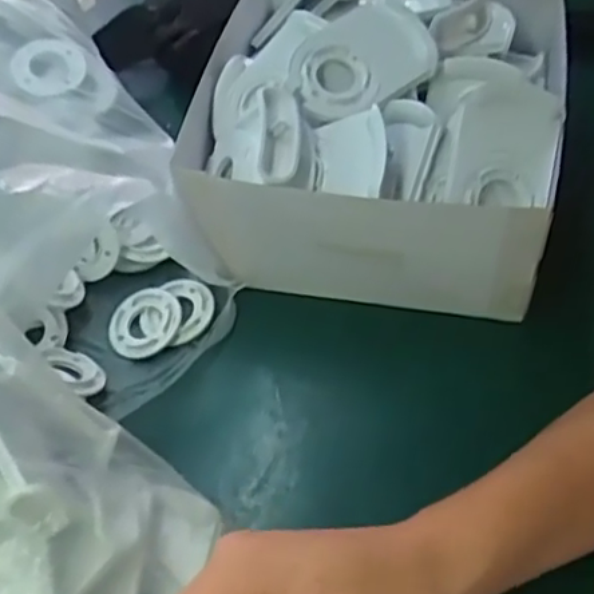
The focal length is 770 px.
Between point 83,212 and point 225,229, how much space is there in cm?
8.0

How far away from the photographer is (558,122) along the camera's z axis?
0.39 m

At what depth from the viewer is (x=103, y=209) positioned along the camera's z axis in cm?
37.4

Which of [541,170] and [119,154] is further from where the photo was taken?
[119,154]

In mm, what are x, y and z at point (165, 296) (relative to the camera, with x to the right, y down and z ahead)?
(-77, 0, 455)

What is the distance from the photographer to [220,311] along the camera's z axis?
1.477 ft

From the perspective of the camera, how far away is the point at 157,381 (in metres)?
0.43

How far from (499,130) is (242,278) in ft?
0.56

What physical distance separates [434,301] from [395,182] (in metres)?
0.07

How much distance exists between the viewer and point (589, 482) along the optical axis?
30.8 centimetres

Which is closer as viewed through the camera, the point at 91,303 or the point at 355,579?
the point at 355,579

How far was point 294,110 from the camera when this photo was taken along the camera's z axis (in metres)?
0.41

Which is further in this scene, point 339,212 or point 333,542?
point 339,212

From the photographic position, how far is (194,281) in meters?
0.46

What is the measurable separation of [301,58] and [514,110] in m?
0.12

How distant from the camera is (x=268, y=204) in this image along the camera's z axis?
400 mm

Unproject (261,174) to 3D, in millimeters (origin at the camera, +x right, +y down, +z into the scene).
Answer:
(-18, -62, 389)

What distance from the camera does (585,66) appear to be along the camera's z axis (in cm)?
63.2

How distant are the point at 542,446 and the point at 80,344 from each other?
0.27m

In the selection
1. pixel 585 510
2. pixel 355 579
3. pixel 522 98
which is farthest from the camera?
pixel 522 98

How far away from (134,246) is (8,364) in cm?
14.3

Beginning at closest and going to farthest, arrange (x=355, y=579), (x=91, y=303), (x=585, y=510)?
(x=355, y=579) → (x=585, y=510) → (x=91, y=303)

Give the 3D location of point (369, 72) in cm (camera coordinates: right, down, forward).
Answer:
(4.1, -12.4, 42.5)
